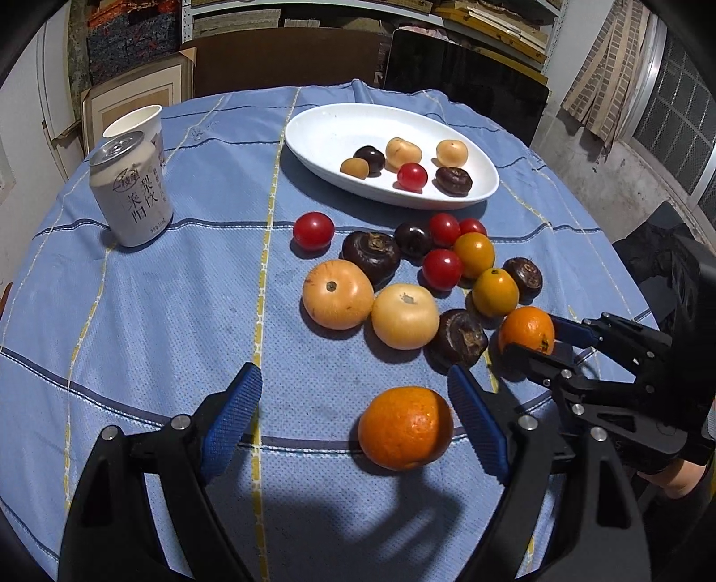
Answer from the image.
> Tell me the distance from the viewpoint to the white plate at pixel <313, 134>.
Roughly 30.1 cm from the viewpoint.
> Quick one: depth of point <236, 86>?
It's 87.7 cm away.
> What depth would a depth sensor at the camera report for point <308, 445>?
13.3 cm.
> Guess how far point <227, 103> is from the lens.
39.5 cm.
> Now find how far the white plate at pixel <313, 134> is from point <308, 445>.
It comes to 32.9 cm.
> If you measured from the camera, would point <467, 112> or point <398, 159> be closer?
Point <398, 159> is closer to the camera.
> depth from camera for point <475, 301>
About 19.2 cm from the camera.
